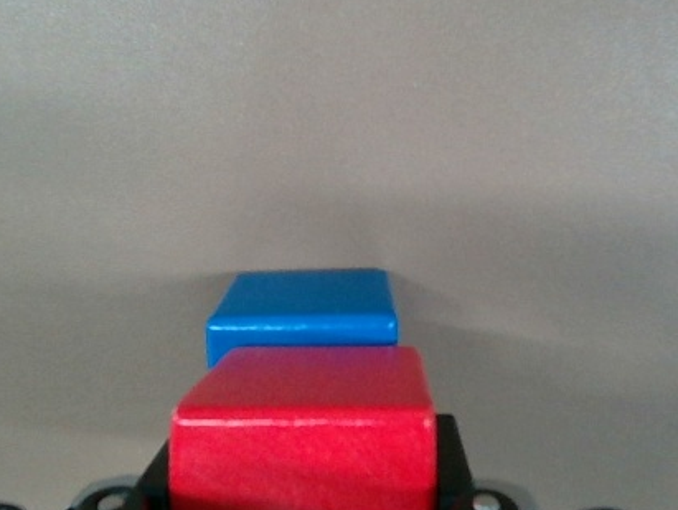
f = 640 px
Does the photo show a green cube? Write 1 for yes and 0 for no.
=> 0
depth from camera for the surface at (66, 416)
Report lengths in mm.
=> Maybe 223 mm.
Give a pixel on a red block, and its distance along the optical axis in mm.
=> (304, 481), 125 mm
